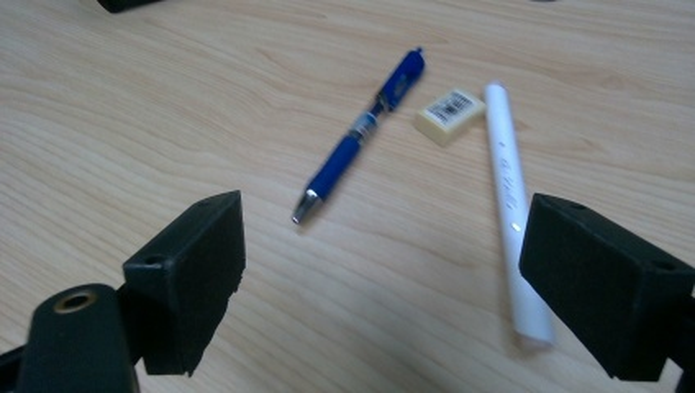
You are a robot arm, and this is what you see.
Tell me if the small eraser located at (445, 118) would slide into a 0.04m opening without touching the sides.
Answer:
yes
